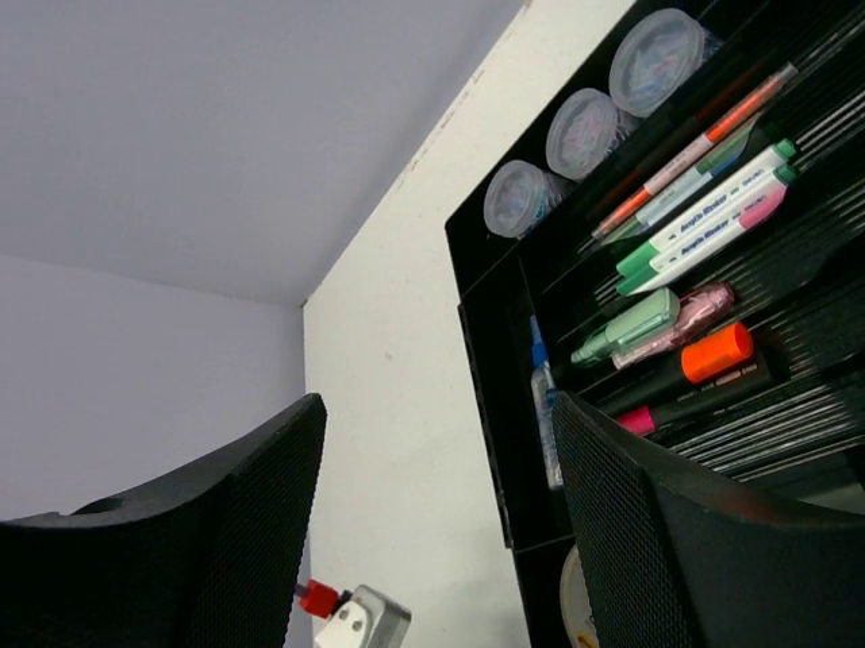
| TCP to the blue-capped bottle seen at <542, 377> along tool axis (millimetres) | 142 |
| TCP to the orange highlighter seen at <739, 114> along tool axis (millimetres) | 215 |
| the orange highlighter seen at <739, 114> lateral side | right |
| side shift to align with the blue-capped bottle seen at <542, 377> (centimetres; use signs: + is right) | 7 |
